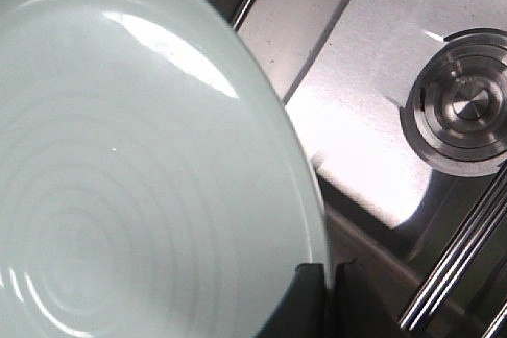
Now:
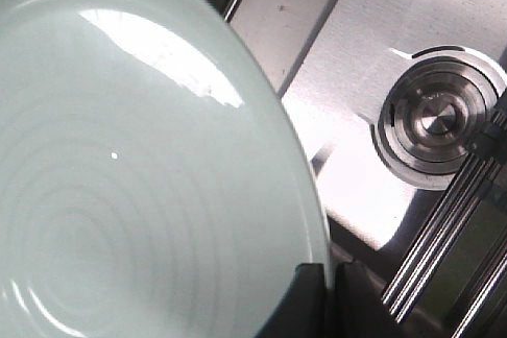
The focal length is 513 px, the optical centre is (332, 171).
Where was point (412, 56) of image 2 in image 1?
[445, 39]
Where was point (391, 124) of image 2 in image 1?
[421, 108]
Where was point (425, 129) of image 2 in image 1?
[456, 114]
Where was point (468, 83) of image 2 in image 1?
[504, 68]
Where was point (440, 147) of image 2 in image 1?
[472, 133]
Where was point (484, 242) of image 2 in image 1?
out of view
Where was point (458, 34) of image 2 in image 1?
[494, 17]
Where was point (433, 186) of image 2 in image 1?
[463, 172]
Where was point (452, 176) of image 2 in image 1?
[483, 163]
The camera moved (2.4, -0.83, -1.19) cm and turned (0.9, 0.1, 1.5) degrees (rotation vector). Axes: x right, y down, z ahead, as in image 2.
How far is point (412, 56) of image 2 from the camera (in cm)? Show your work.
Same point in image 1: (445, 39)
Lens distortion: small
Without the rotation = (445, 39) rotated by (-0.9, -0.1, -1.5) degrees = (440, 45)
Shift in x = 440 - 412 = 28 px
Pixels from centre = 440 - 332 = 108 px
Depth = (focal length * move right - pixels from centre * move ahead) / shift = (513 * 2.4 - 108 * (-1.19)) / 28 = (1231.2 - (-128.52)) / 28 = 1359.72 / 28 = 48.6 cm
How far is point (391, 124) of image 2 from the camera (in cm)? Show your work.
Same point in image 1: (421, 108)
Lens distortion: small
Without the rotation = (421, 108) rotated by (-0.9, -0.1, -1.5) degrees = (418, 114)
Shift in x = 418 - 391 = 27 px
Pixels from centre = 418 - 332 = 86 px
Depth = (focal length * move right - pixels from centre * move ahead) / shift = (513 * 2.4 - 86 * (-1.19)) / 27 = (1231.2 - (-102.34)) / 27 = 1333.54 / 27 = 49.4 cm
